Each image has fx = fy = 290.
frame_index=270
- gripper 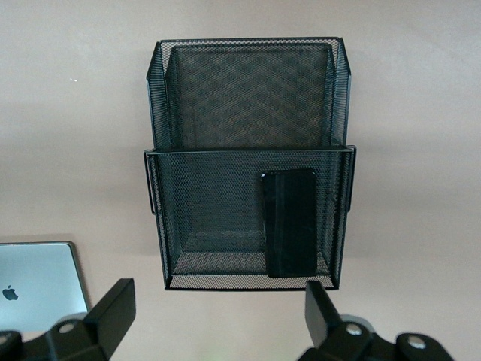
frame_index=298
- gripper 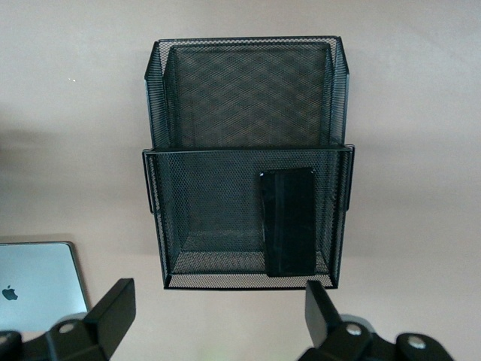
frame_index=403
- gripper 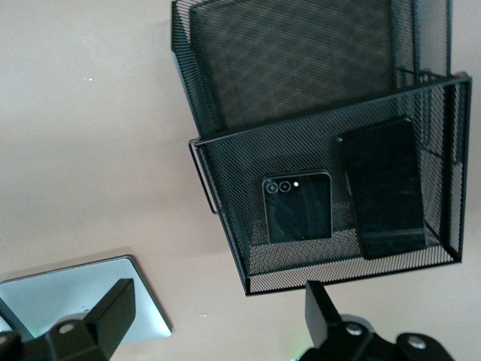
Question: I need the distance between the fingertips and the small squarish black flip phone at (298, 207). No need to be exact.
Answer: approximately 7 in

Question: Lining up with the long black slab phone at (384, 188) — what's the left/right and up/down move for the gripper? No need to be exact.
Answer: 6 in right and 1 in up

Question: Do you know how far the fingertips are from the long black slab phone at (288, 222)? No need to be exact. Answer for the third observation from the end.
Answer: approximately 9 in

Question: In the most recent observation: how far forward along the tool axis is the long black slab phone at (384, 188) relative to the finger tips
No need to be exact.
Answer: approximately 5 in

